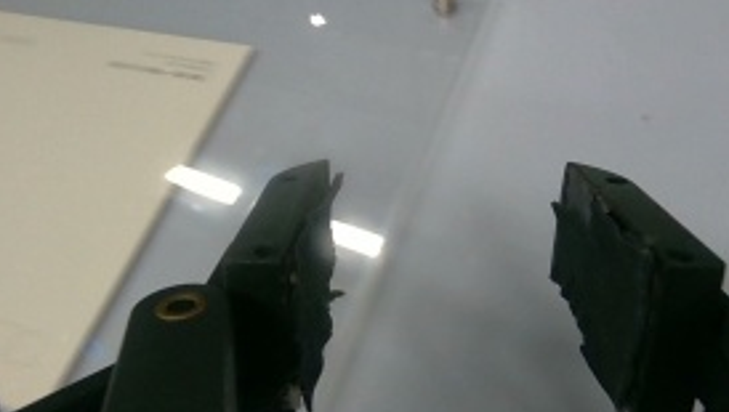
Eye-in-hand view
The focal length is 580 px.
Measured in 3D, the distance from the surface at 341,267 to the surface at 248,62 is 9 cm.
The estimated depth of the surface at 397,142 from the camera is 18 cm.
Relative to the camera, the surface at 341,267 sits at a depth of 16 cm.
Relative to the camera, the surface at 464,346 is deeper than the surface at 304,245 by 6 cm.
